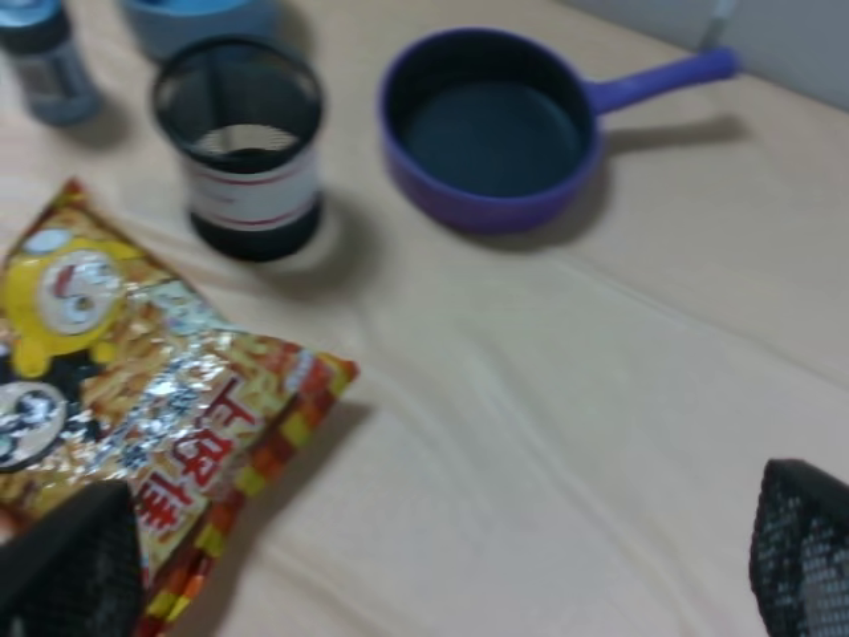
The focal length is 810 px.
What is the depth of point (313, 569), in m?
0.410
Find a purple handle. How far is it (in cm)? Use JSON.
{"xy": [714, 65], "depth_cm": 53.2}
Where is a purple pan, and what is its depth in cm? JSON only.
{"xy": [491, 118], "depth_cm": 55.5}
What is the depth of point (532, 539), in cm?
42.8
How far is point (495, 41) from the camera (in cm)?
55.0
